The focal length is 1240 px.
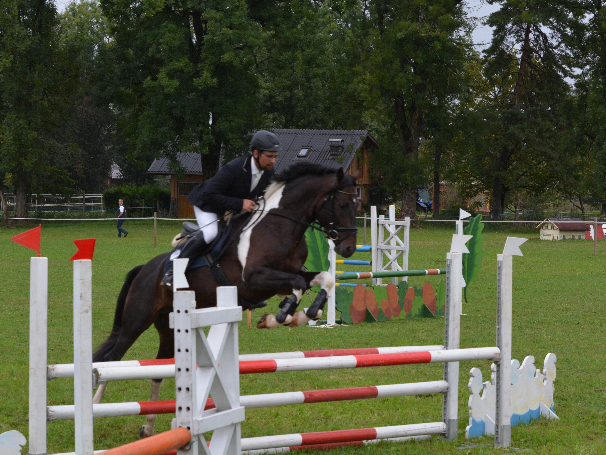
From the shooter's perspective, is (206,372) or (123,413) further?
(123,413)

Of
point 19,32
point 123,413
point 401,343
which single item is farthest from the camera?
point 19,32

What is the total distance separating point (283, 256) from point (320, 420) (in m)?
1.24

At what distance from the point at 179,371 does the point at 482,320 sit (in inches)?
504

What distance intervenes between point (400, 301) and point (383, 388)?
10298 millimetres

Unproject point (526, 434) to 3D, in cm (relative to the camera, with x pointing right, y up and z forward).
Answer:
(147, -136, 816)

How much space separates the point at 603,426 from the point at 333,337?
21.1 ft

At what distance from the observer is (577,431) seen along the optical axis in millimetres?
8305

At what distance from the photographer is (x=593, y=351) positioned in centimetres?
1332

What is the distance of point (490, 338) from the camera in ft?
47.7

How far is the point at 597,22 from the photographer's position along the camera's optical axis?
57.9m

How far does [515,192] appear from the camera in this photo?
63937mm

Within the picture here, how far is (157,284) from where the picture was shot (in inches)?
340

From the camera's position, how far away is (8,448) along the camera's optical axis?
5.64m

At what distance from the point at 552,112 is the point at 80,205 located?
25.2 m

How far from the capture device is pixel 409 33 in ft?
180

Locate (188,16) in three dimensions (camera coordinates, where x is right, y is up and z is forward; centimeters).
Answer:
(-465, 854, 5019)

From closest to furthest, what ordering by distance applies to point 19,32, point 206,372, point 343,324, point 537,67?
point 206,372 → point 343,324 → point 19,32 → point 537,67

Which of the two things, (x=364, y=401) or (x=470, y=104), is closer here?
(x=364, y=401)

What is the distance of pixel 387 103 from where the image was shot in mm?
60750

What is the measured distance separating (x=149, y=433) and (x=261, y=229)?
1.59m

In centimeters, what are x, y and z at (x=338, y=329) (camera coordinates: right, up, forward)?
(46, -131, 1586)

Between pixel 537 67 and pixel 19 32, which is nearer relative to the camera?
pixel 19 32
